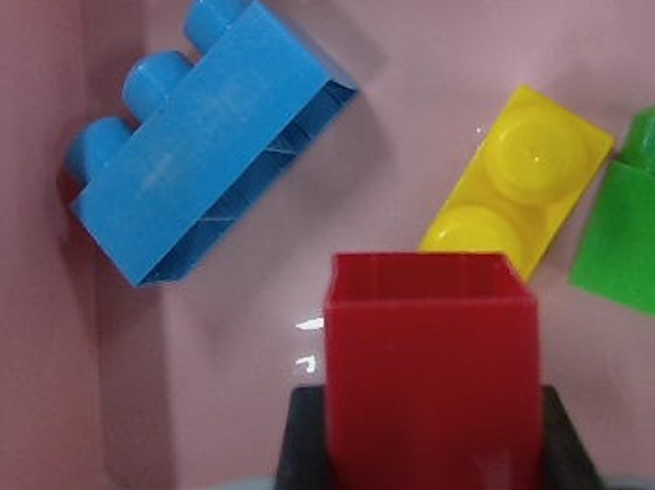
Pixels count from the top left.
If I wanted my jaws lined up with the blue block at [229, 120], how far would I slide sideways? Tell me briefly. Something like 5.4 cm left.
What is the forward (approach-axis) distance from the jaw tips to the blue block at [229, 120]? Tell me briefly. Still 11.8 cm.
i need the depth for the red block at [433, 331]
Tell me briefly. 13.7 cm, roughly.
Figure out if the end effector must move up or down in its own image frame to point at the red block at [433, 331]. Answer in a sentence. Shift up.
